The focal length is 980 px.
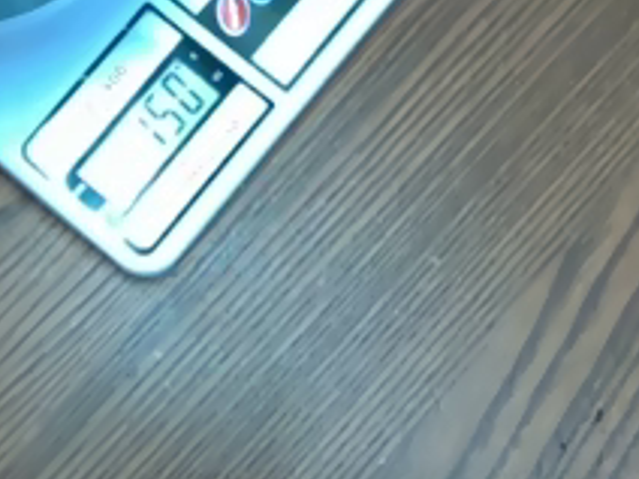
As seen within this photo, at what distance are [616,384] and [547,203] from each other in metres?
0.063

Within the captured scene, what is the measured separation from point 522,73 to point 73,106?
0.156 meters

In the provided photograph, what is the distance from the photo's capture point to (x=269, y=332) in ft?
1.082

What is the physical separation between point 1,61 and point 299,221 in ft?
0.375

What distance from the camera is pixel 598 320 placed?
343mm

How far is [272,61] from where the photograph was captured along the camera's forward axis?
1.089 ft

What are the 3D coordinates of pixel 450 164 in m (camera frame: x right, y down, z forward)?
(0.043, -0.026, 0.349)

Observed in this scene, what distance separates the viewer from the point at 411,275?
0.339 m

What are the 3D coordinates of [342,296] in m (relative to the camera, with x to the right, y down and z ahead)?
(0.006, 0.019, 0.335)

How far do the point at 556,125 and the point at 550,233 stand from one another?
0.038 meters

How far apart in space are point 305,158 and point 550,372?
10.6 centimetres

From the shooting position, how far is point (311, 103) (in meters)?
0.348

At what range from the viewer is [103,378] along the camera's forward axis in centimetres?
32.0

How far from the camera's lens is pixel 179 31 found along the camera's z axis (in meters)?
0.326

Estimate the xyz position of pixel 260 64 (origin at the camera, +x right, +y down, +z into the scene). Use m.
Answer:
(-0.021, -0.059, 0.331)

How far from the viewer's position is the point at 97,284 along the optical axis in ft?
1.071

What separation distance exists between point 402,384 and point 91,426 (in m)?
0.103

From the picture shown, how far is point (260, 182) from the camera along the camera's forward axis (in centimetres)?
34.0
